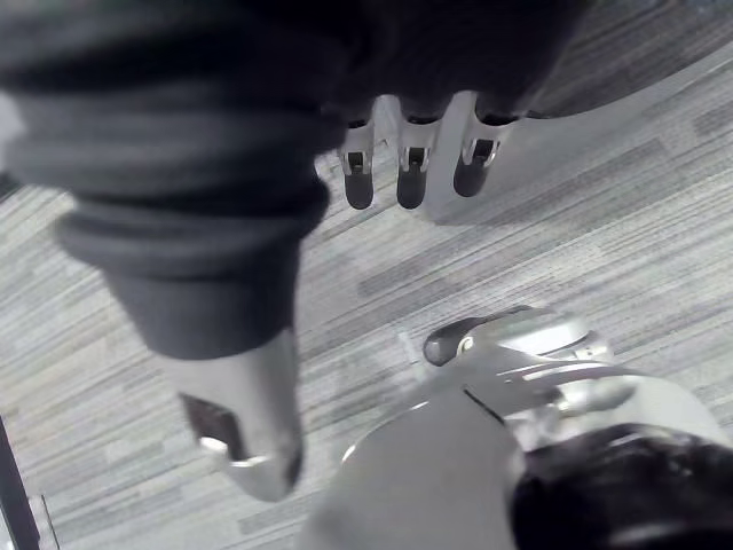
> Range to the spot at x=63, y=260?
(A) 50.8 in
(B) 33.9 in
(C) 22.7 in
B
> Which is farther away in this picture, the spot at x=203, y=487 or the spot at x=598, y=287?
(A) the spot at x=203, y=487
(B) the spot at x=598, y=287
A
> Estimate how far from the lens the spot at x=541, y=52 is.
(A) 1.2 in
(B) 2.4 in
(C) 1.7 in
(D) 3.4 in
B
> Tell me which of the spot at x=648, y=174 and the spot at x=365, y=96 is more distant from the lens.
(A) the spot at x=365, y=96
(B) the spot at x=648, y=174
B
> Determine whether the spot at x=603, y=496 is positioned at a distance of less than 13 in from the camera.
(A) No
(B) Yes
B
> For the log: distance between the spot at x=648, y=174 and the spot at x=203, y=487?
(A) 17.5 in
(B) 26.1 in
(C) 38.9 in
C
